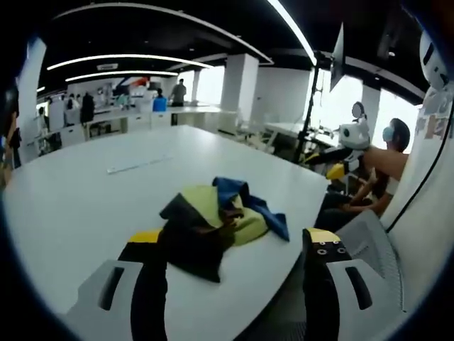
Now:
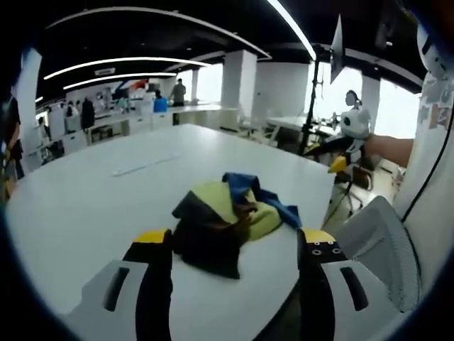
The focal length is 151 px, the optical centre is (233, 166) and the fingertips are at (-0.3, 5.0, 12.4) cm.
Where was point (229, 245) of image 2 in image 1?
[212, 249]
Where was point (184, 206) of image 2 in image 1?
[172, 208]
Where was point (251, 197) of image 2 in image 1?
[238, 202]
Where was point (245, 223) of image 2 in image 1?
[229, 228]
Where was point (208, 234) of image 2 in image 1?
[193, 237]
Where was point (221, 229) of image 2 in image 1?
[206, 233]
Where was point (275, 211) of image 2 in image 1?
[261, 218]
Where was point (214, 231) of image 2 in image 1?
[199, 235]
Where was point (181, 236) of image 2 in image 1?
[167, 237]
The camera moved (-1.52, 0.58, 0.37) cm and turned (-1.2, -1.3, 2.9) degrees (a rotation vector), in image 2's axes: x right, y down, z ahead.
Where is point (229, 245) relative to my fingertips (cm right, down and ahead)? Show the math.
Same point in image 1: (212, 249)
Lens distortion: too large to triangulate
Depth: about 23.4 cm
Right of the camera: about -0.6 cm
Down from the camera: about 13.5 cm
From the fingertips = (right, down, depth) - fingertips = (-0.6, 13.5, 23.4) - (-0.3, 5.0, 12.4) = (-0.3, 8.5, 11.0) cm
Between the fingers? no
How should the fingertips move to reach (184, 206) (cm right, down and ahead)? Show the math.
Same point in image 1: (172, 208)
Lens distortion: small
Without the rotation = (172, 208) rotated by (1.2, 1.3, -2.9) degrees = (178, 207)
Disparity in x = 178 - 184 = -6 px, too small to triangulate
Depth: about 27.6 cm
Right of the camera: about -9.4 cm
Down from the camera: about 7.7 cm
From the fingertips = (right, down, depth) - fingertips = (-9.4, 7.7, 27.6) - (-0.3, 5.0, 12.4) = (-9.1, 2.7, 15.2) cm
Between the fingers? no
